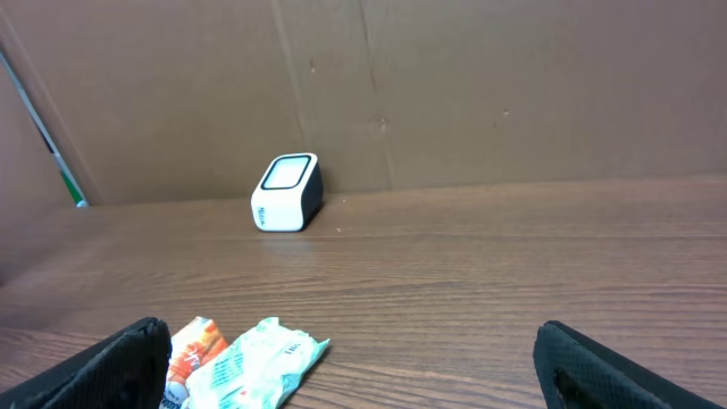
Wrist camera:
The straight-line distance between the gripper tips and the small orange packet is 10.8 inches.
